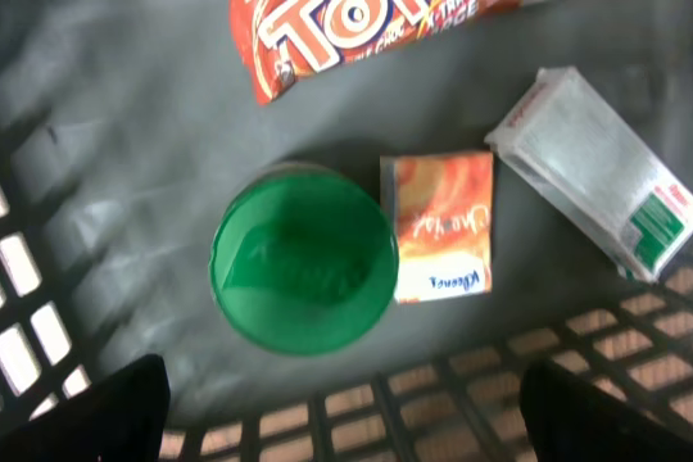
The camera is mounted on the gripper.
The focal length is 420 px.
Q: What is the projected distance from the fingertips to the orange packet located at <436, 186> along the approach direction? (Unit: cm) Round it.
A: Roughly 13 cm
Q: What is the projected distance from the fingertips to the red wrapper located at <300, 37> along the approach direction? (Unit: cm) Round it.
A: Roughly 14 cm
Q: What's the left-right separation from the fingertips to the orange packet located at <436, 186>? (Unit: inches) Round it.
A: Right 2 in
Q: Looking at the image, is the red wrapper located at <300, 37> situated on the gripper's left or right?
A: Left
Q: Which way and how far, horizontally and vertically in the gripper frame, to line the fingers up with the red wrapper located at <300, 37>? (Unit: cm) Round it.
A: Left 2 cm, up 7 cm
